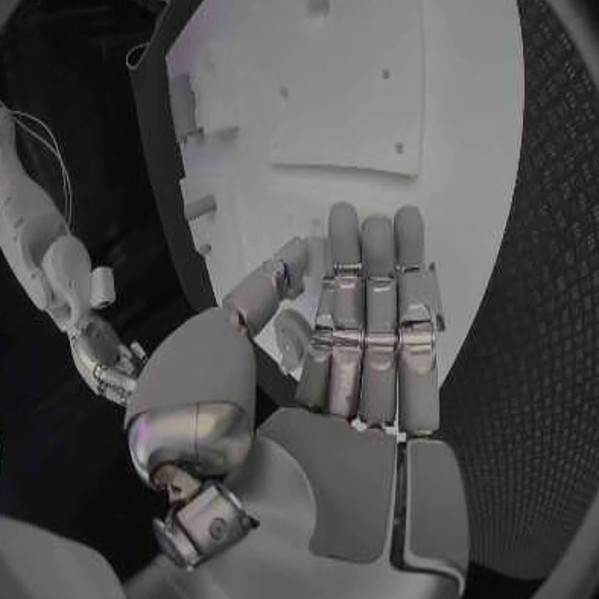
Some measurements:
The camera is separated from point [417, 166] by 8.6cm.
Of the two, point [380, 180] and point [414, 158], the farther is point [380, 180].
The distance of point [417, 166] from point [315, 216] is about 8.0cm.
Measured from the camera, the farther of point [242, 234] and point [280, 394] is point [280, 394].
